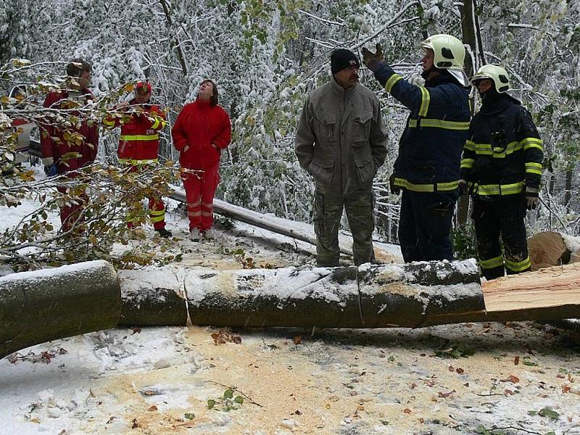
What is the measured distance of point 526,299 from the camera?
13.4 ft

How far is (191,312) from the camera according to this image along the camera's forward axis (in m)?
4.25

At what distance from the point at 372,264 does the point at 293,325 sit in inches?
28.6

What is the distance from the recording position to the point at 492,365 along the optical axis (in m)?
3.78

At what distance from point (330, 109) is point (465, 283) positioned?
1927mm

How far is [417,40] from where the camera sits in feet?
32.0

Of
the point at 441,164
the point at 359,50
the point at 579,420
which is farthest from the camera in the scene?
the point at 359,50

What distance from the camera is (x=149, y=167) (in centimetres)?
447

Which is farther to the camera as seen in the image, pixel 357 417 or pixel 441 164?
pixel 441 164

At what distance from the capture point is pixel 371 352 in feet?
13.1

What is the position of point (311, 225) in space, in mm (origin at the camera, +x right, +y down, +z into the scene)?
(270, 105, 7406)

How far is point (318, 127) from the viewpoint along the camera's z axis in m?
5.13

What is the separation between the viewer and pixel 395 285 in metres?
4.17

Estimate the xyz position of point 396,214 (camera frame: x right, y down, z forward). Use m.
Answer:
(2.77, -0.08, 15.18)

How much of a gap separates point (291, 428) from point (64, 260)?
218 cm

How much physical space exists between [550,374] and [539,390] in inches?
11.2

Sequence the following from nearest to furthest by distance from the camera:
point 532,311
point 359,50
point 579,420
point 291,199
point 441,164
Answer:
point 579,420
point 532,311
point 441,164
point 359,50
point 291,199

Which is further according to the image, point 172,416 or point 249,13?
point 249,13

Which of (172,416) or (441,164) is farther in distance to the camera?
(441,164)

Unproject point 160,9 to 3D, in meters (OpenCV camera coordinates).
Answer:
(-3.44, -5.52, 15.56)

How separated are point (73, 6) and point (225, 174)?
5313 mm

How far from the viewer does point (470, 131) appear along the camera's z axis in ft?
17.6

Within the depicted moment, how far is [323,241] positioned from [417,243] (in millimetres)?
836
